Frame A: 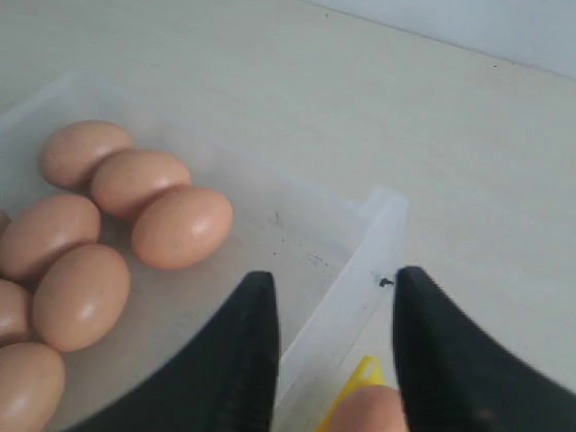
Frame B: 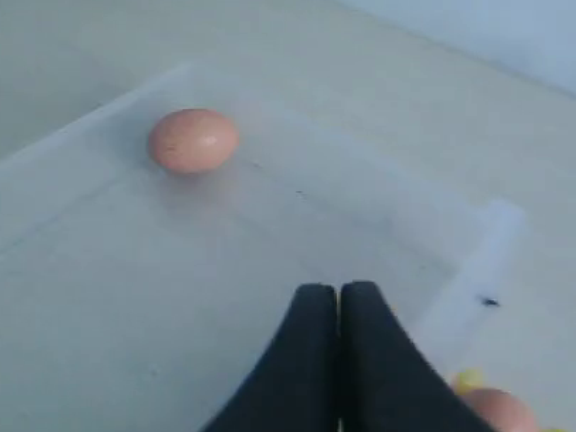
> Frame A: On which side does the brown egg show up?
left
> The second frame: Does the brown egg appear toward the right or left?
left
